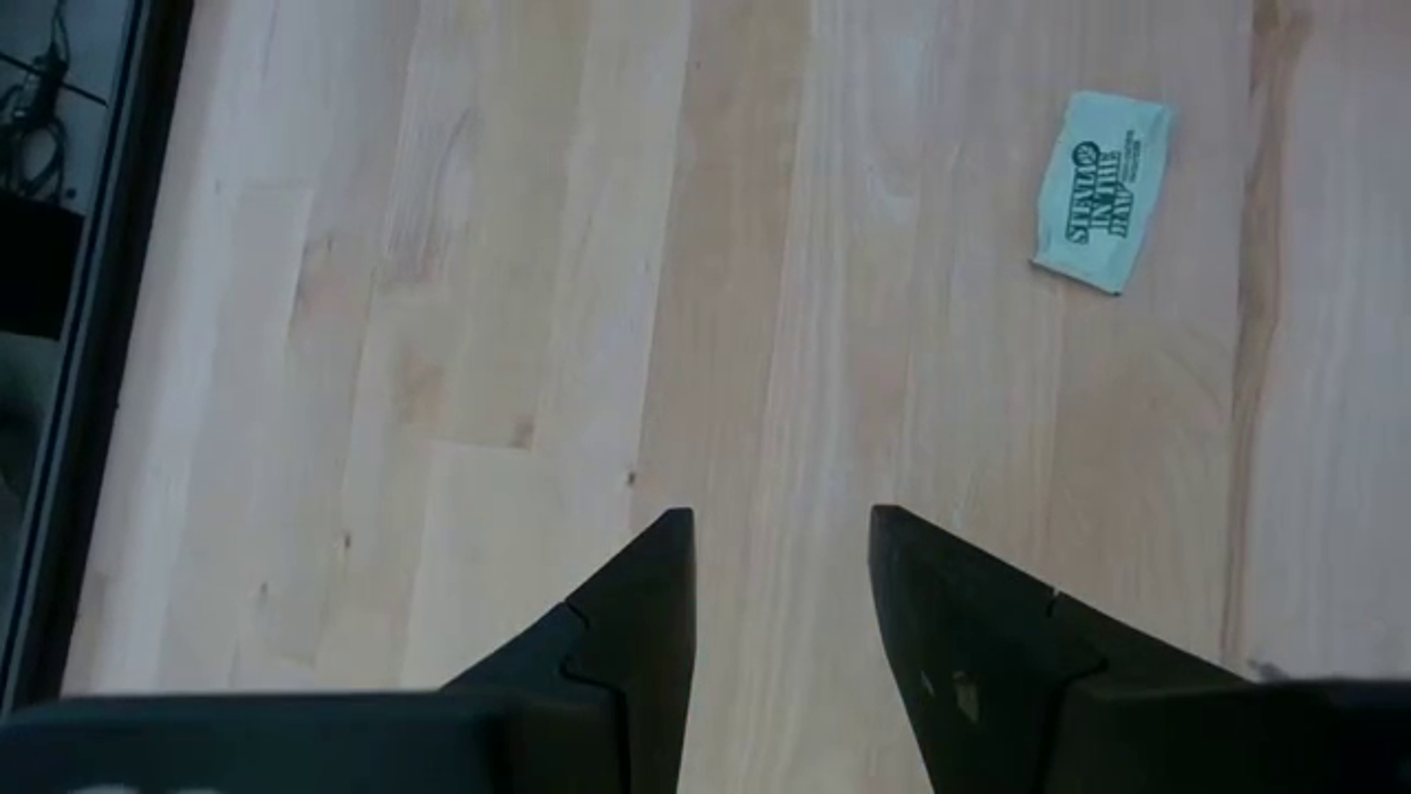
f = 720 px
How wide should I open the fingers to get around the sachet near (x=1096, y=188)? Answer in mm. 34 mm
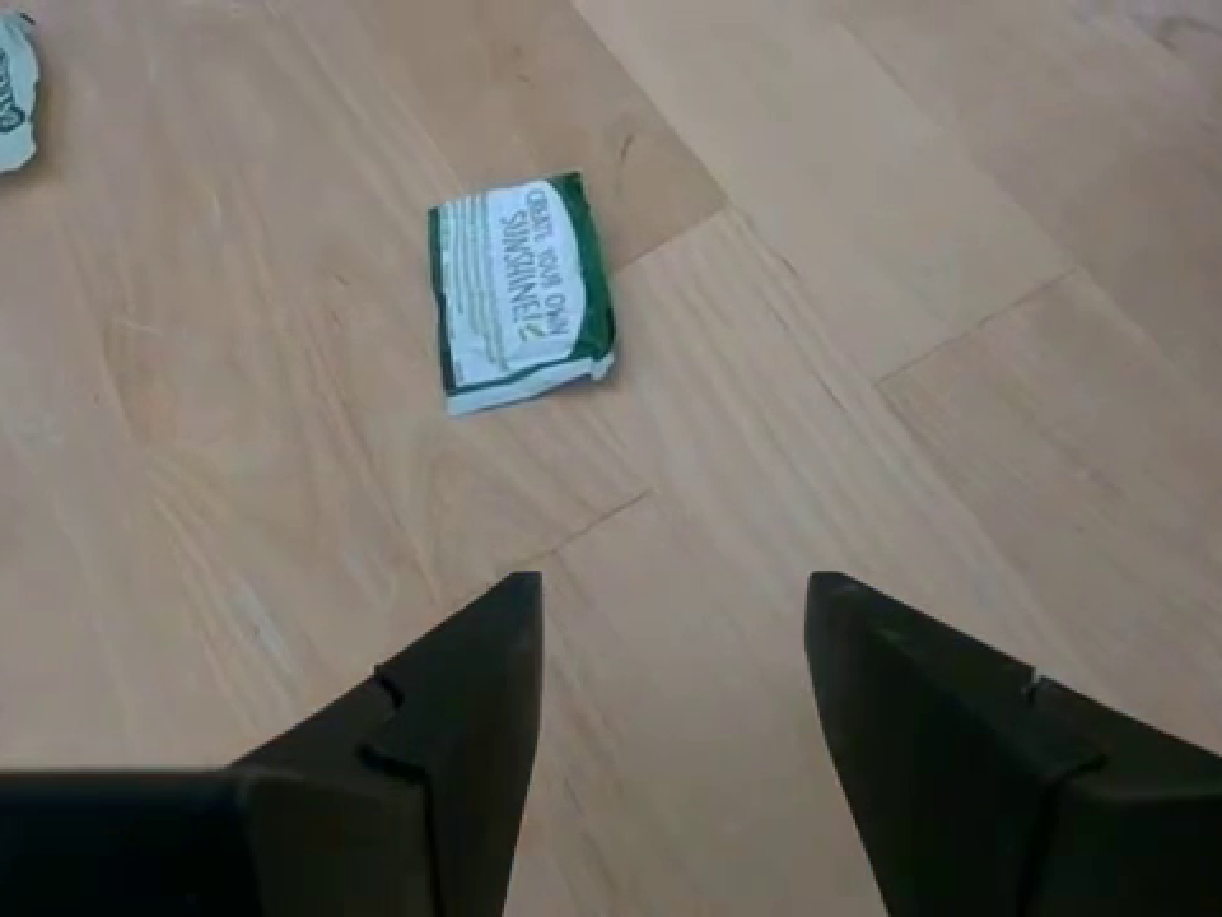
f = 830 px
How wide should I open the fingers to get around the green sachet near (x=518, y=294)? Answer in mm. 37 mm
